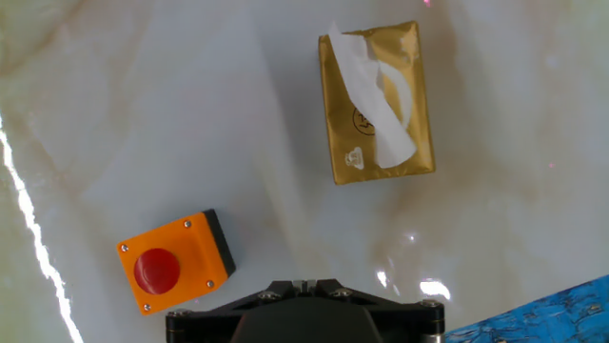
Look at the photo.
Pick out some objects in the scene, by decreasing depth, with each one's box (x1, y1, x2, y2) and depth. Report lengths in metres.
- gold tissue pack: [319, 21, 436, 185]; 0.380 m
- orange emergency stop button: [116, 210, 236, 315]; 0.377 m

